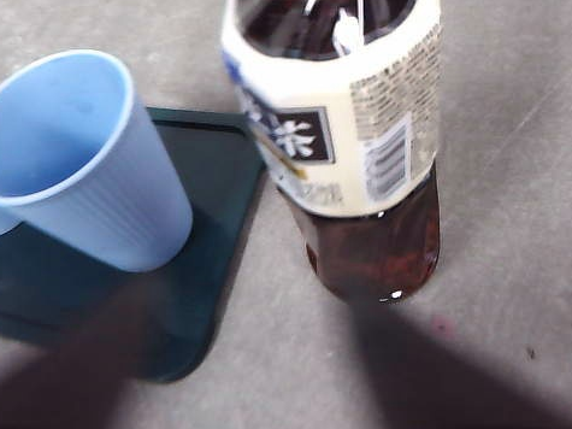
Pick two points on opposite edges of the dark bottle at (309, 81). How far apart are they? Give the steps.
Real span ≈ 5.9 cm
Endpoints: (233, 81), (438, 81)
Span in the image = 438 - 233 = 205 px
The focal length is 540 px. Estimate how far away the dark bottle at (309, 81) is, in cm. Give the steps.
Distance from the camera = focal length * real span / span in the image = 540 * 5.9 / 205 = 15.5 cm
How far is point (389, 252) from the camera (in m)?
0.222
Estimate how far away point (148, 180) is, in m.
0.253
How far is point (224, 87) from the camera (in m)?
0.372
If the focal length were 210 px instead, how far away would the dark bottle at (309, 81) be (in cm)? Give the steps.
Distance from the camera = focal length * real span / span in the image = 210 * 5.9 / 205 = 6.0 cm
